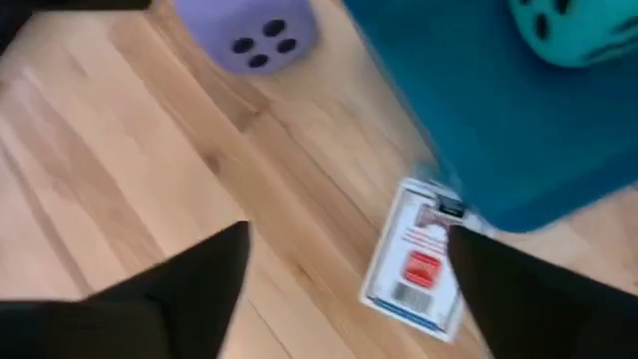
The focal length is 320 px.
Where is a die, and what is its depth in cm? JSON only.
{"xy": [255, 34], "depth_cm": 21.8}
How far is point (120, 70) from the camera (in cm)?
32.8
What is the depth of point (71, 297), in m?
0.333
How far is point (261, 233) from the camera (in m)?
0.275
